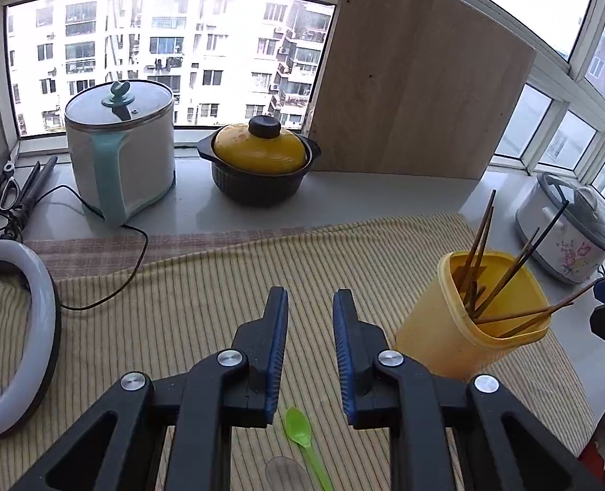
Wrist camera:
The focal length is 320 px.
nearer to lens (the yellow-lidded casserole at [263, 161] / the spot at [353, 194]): the yellow-lidded casserole at [263, 161]
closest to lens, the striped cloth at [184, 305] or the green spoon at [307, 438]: the green spoon
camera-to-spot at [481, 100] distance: 59.2 centimeters
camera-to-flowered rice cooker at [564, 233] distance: 48.3 centimeters
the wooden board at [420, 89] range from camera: 53.5 centimeters
